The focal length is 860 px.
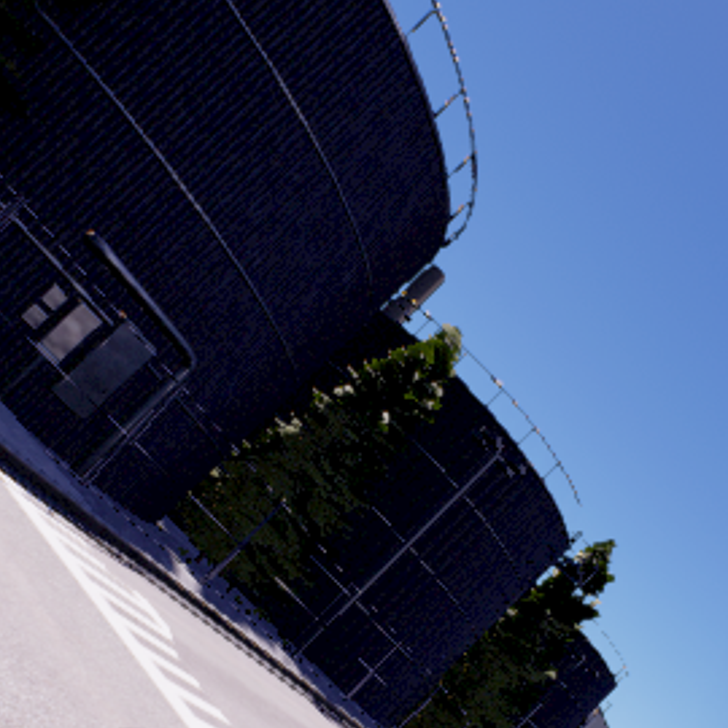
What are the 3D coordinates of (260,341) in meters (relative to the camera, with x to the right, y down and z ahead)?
(-2.66, -0.38, 22.82)

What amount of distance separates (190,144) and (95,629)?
12.8 m

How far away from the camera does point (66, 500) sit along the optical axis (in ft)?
47.3

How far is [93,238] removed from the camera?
18865mm

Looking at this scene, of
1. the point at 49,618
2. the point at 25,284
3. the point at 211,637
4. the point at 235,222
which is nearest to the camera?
the point at 49,618

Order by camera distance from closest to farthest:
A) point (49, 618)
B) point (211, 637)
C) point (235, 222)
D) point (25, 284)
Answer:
point (49, 618) → point (211, 637) → point (25, 284) → point (235, 222)

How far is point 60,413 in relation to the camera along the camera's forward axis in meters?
19.7

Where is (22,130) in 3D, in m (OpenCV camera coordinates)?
(-6.68, -4.30, 18.43)

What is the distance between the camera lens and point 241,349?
22.4 metres

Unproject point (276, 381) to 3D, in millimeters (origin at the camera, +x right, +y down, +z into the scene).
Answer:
(-2454, 683, 24703)

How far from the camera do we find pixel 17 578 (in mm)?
8515

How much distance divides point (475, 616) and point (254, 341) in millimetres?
20194

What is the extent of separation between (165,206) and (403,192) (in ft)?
21.8

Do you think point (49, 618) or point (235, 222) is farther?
point (235, 222)

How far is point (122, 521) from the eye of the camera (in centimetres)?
1950

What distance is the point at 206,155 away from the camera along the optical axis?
20.0 m

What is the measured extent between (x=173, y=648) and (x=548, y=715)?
149ft

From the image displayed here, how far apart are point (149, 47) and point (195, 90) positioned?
113cm

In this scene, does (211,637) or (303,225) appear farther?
(303,225)

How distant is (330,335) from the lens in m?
25.5

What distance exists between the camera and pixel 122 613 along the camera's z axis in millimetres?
11302

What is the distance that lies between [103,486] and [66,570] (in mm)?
11115

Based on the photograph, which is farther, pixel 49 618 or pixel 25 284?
pixel 25 284
